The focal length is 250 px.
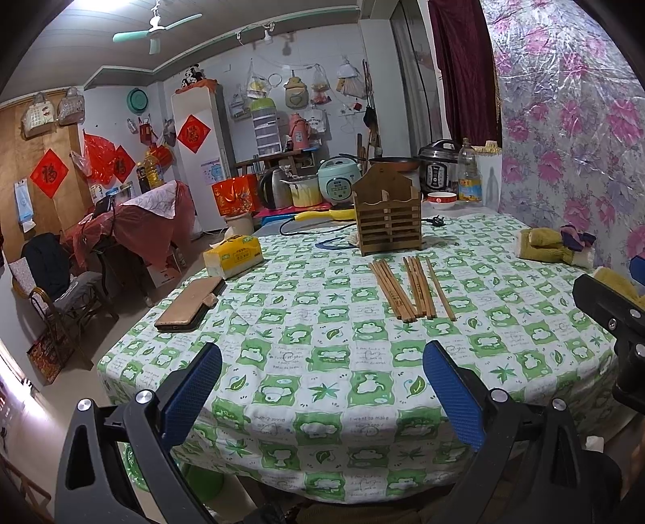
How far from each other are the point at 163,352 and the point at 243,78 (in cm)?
293.4

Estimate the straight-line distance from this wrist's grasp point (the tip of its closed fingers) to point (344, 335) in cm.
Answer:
18.0

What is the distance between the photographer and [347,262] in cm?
51.7

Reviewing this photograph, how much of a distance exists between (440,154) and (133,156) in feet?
9.86

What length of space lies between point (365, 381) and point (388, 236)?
36.7cm

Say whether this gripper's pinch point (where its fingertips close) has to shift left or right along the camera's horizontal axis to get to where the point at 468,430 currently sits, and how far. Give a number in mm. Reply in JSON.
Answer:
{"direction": "right", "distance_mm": 50}

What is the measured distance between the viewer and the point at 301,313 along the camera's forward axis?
0.36m

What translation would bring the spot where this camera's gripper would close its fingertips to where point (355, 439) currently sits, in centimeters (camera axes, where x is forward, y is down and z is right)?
(6.1, 11.8, 2.9)

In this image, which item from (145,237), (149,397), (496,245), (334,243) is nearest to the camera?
(149,397)

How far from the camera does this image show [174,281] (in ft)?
5.84

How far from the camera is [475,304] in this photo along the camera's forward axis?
311 mm

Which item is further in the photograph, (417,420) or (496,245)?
(496,245)

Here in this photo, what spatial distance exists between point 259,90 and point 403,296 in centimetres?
277.4

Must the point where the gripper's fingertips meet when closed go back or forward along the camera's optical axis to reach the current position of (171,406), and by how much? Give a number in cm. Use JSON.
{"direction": "back", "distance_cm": 6.8}

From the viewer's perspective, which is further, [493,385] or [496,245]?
[496,245]

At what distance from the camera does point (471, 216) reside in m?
0.70

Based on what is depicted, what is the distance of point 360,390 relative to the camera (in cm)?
22.0

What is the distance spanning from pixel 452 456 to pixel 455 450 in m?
0.01

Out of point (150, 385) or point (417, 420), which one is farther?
point (150, 385)

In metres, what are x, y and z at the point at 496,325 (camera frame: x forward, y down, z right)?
(0.260, 0.066, 0.224)

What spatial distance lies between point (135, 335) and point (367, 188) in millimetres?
567

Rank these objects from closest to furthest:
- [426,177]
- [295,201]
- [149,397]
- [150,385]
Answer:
1. [149,397]
2. [150,385]
3. [426,177]
4. [295,201]

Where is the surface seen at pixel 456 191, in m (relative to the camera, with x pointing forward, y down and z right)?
(1.000, -0.389, 0.625)

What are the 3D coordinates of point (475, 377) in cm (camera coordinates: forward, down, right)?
(7.6, 4.0, 5.8)

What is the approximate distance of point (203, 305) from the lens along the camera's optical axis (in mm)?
396

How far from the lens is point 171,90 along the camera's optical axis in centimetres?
200.7

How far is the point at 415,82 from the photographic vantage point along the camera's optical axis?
1.82 m
